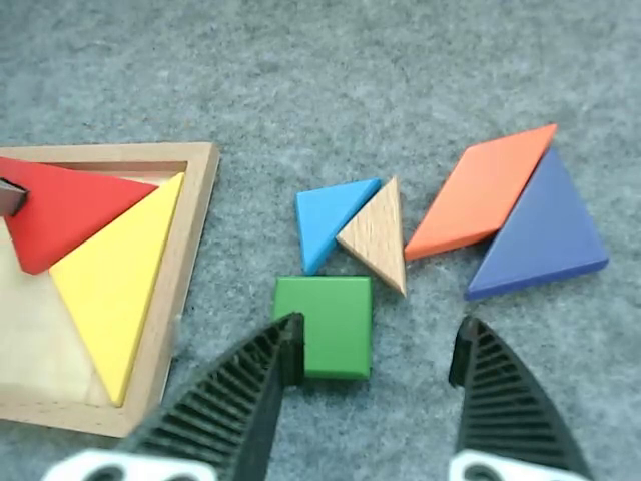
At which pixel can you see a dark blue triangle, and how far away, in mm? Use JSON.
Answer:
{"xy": [536, 235], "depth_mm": 151}

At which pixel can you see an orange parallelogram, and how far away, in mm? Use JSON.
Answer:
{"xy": [481, 191], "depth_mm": 161}

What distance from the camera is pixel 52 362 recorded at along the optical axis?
6.94 inches

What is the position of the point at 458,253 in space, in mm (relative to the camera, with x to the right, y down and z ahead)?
(45, 4, 163)

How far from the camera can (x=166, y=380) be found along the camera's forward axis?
0.17 metres

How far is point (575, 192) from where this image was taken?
15.4cm

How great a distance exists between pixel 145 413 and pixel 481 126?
0.543 ft

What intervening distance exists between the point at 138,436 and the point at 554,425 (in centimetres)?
7.5

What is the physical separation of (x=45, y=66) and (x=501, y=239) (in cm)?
25.8

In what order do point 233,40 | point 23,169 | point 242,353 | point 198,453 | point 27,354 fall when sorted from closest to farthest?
point 198,453 → point 242,353 → point 27,354 → point 23,169 → point 233,40

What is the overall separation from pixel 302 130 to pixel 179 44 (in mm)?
94

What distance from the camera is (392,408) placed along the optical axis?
0.15 meters

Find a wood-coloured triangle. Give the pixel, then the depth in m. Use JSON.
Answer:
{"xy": [376, 235], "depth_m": 0.163}

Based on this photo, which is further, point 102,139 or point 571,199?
point 102,139

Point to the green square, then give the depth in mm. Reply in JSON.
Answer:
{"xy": [323, 325], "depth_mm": 154}

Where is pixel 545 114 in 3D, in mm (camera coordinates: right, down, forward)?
(84, -50, 179)

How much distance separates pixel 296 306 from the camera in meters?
0.16

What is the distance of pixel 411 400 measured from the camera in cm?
14.8

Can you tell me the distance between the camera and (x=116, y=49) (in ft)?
0.81

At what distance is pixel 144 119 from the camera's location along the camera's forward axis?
0.22 meters

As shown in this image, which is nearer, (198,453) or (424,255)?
(198,453)
